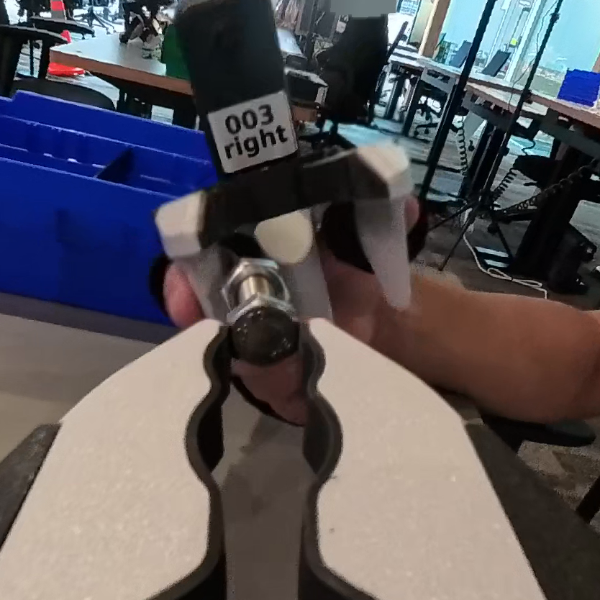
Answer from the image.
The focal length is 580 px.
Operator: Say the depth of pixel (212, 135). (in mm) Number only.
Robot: 290
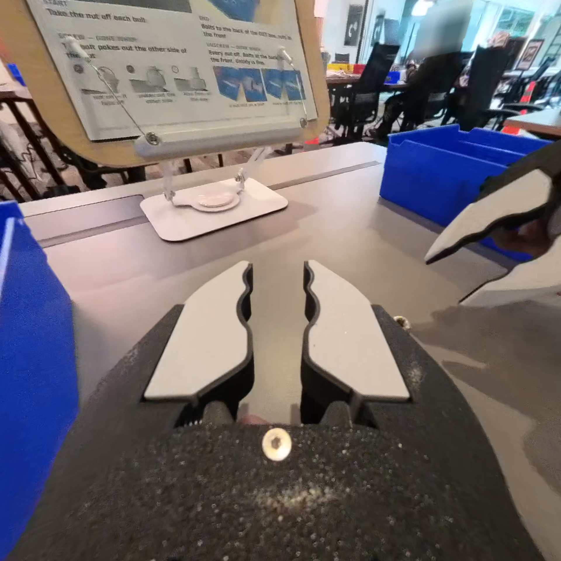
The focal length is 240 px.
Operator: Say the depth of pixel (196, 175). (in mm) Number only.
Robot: 521
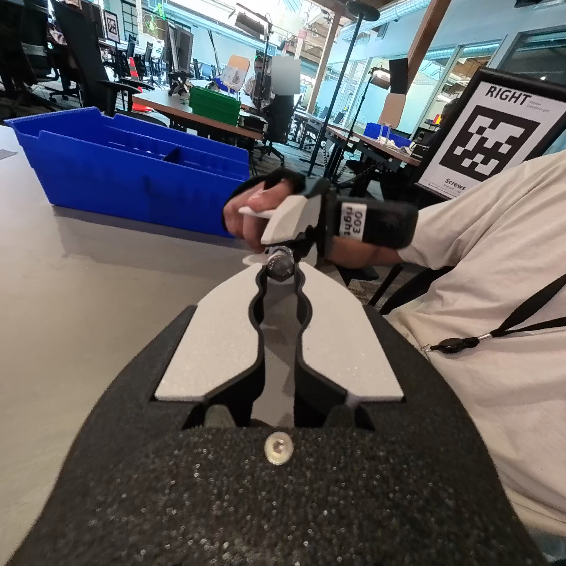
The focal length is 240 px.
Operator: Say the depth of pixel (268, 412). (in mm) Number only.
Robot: 206
